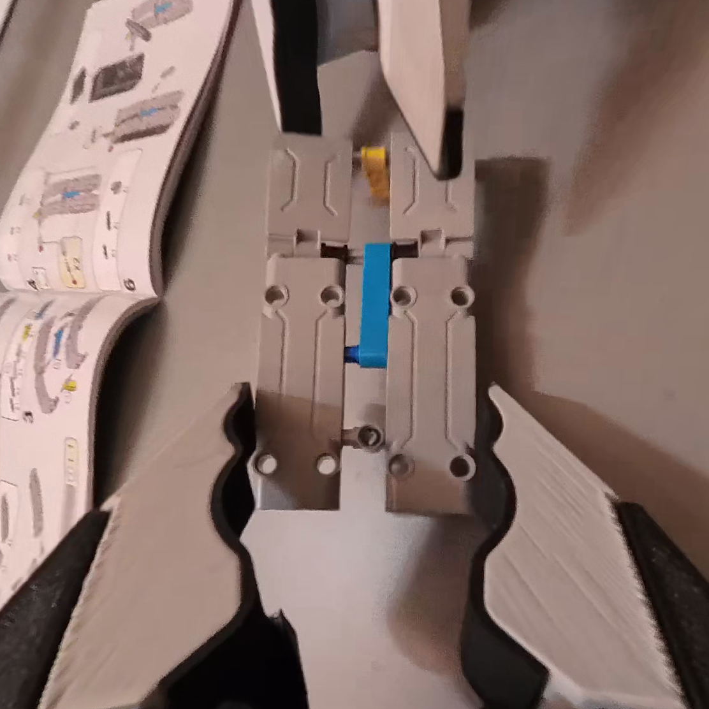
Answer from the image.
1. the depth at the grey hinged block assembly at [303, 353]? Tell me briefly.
Depth: 144 millimetres.
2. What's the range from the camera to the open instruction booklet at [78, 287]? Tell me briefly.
273 millimetres from the camera.
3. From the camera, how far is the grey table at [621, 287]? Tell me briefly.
It's about 148 millimetres away.
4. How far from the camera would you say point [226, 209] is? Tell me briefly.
I'd say 244 millimetres.
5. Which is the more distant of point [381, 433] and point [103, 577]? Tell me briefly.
Point [381, 433] is more distant.
